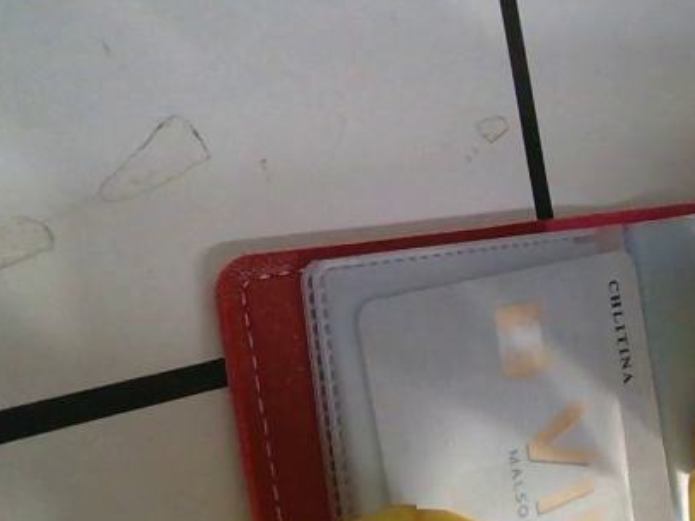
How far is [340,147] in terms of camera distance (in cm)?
10.4

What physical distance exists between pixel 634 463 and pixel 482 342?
0.127ft

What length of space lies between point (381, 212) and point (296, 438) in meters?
0.037

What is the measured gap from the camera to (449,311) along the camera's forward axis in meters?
0.099

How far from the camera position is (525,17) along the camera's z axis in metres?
0.121

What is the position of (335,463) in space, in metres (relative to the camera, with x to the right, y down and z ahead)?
(-0.002, 0.028, 0.091)

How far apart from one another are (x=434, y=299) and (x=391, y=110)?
0.031m

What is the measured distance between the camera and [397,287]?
9.7 centimetres

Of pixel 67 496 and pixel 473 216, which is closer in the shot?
pixel 67 496

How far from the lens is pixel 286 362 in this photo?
91 millimetres

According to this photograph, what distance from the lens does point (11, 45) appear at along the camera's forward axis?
0.086 meters

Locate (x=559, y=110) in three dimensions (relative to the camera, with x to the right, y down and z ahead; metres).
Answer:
(0.039, -0.028, 0.123)

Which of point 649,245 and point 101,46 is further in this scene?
point 649,245

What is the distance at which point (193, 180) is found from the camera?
94 mm

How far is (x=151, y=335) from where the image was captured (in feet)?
0.293

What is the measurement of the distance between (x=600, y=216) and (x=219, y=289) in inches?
2.87

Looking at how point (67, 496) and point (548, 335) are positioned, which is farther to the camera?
point (548, 335)
